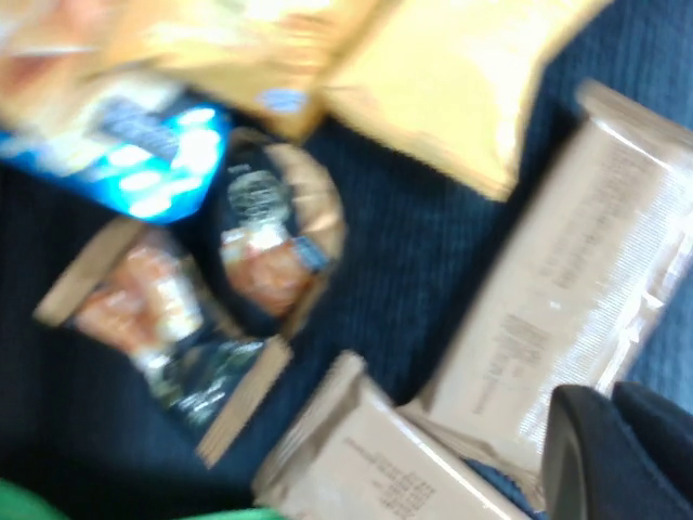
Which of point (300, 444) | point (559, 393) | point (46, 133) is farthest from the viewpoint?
point (300, 444)

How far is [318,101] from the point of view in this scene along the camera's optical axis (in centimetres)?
23.6

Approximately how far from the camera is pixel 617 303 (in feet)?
0.75

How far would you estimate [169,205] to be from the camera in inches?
8.82

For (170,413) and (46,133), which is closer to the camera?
(46,133)

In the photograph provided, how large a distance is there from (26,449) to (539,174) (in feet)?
0.76

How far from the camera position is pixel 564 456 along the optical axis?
0.10m

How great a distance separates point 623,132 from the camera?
0.22 meters

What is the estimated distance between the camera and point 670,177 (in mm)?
219

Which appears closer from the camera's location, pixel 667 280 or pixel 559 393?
pixel 559 393

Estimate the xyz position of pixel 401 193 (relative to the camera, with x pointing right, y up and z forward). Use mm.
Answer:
(23, 29, 248)

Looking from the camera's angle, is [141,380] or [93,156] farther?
[141,380]

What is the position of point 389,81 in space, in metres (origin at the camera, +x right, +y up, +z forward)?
(0.016, 0.063, 0.222)

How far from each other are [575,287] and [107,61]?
6.72 inches

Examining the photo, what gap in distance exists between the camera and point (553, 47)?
23.8 centimetres

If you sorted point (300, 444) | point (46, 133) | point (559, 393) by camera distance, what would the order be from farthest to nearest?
point (300, 444) → point (46, 133) → point (559, 393)

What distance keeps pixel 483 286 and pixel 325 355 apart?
2.58 inches

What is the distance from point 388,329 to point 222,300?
64 mm

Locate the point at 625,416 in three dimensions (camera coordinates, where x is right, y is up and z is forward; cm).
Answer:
(4.2, -2.2, 9.9)

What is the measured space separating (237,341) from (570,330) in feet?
0.39

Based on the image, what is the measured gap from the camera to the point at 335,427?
23.8cm

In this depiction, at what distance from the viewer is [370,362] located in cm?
25.1

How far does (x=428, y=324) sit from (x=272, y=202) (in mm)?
75
